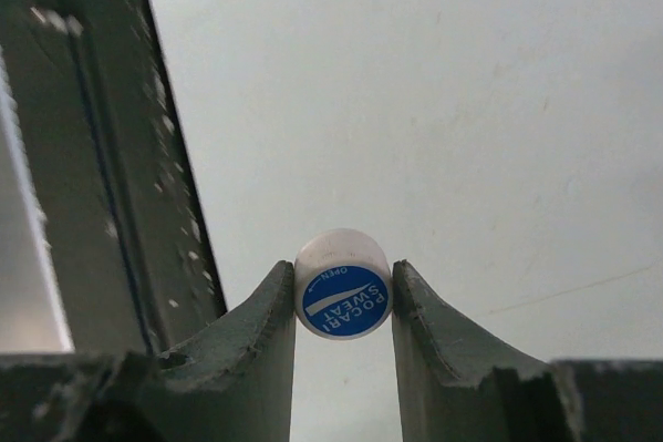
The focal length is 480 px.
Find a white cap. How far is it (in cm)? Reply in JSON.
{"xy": [341, 265], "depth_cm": 12.8}
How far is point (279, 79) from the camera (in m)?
0.33
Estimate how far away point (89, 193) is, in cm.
34.8
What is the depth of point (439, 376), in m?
0.07
